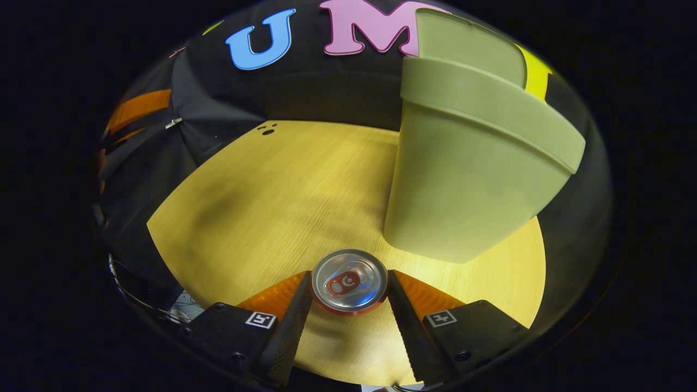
1. Is the light green plastic bin near x=468, y=179 more distant from the camera than 20 centimetres? Answer yes or no.
No
2. whether the surface at x=321, y=209 is farther from the viewer than the silver-topped aluminium pop can near x=349, y=282
Answer yes or no.
Yes
3. please estimate depth for the pale wooden table near x=262, y=207
Use cm. Roughly is fine. Tell me briefly.
Around 35 centimetres.
4. Which has the larger depth value, the surface at x=442, y=215 or the surface at x=215, y=112? Tell me briefly.
The surface at x=215, y=112 is farther.
5. What depth would a depth sensor at the camera report for the surface at x=253, y=227 in cm? Roughly is fine. Tell me briefly.
Looks like 31 centimetres.
